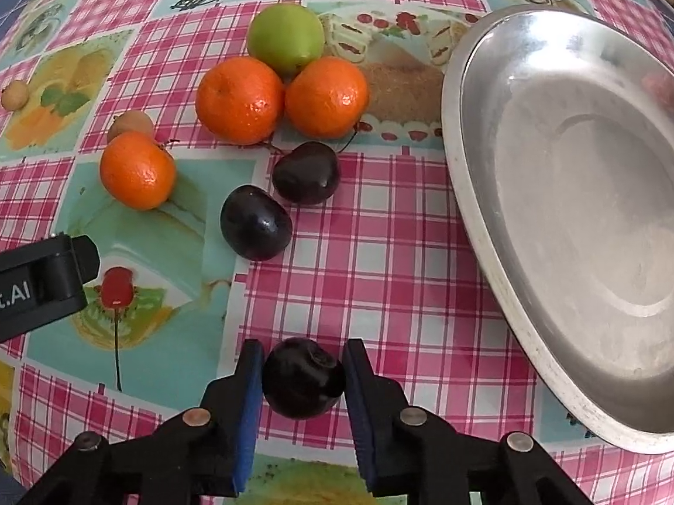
the dark plum at (257, 227) how wide Answer: About 0.028 metres.
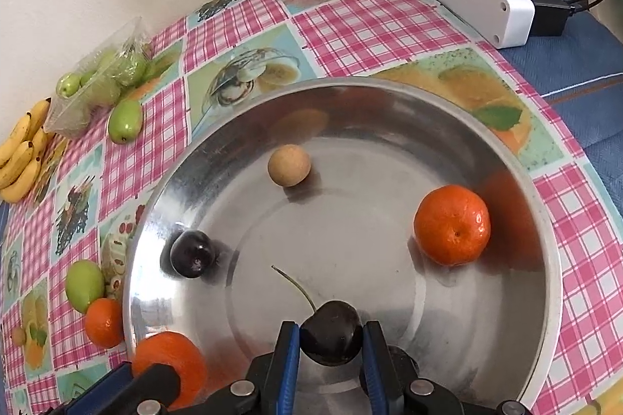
the small tan round fruit at (288, 164) how wide Answer: About 0.025 metres.
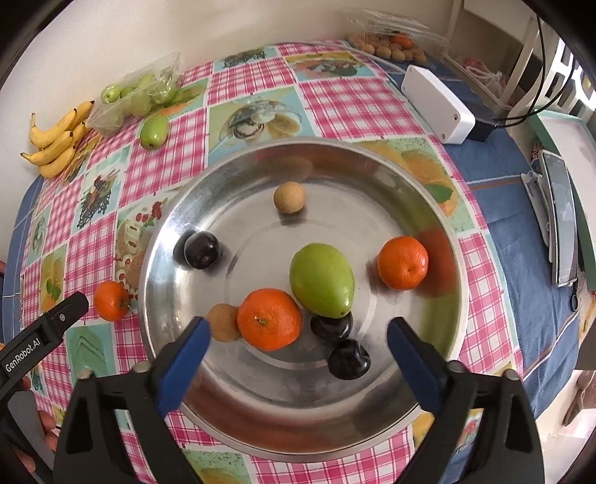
the green fruit at (321, 278) how wide Answer: About 0.040 metres.
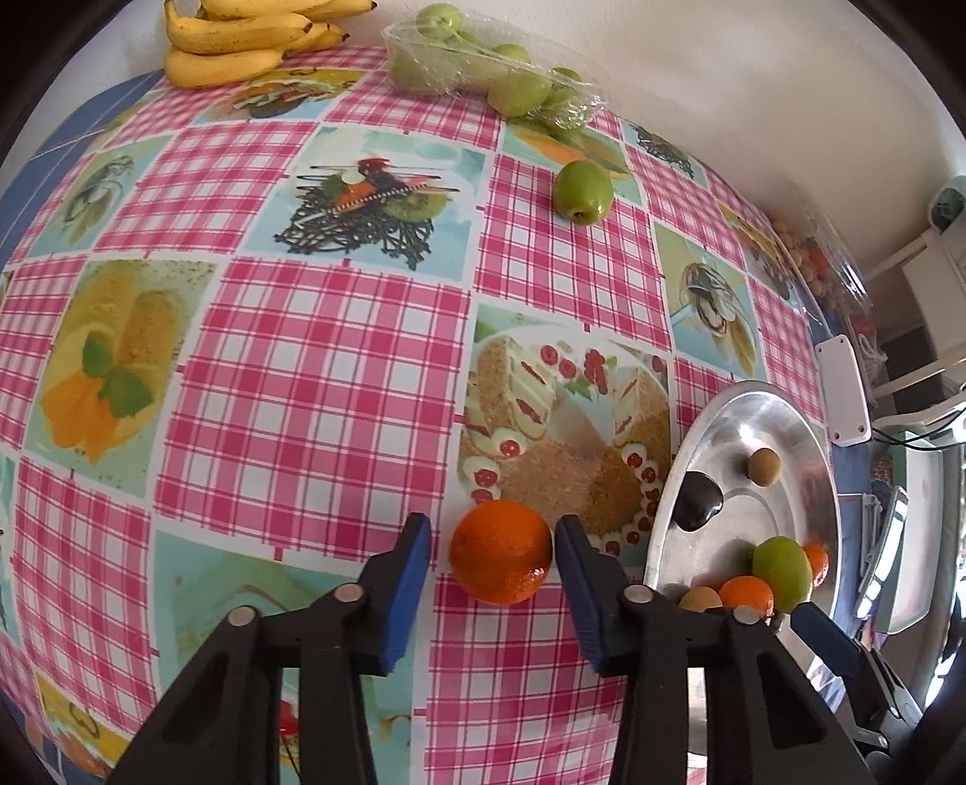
the orange fruit at (501, 549) how wide Answer: About 0.033 metres.
